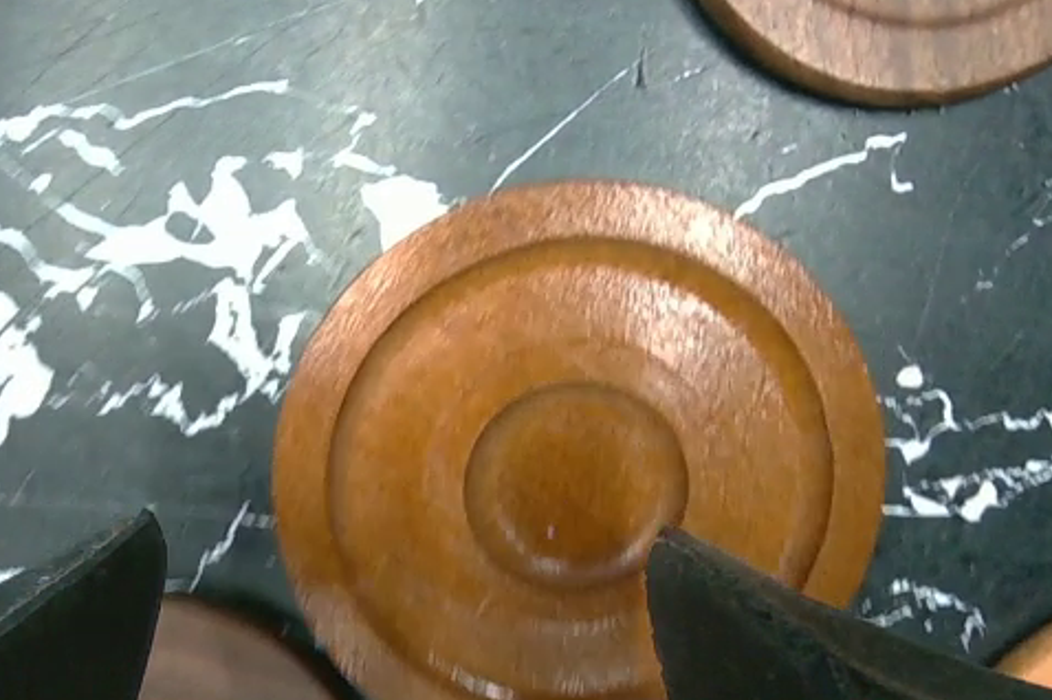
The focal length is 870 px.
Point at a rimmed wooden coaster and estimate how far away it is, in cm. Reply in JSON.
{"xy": [575, 368], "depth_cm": 15.3}
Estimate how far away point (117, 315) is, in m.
0.164
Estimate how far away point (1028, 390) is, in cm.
15.9
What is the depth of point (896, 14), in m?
0.142
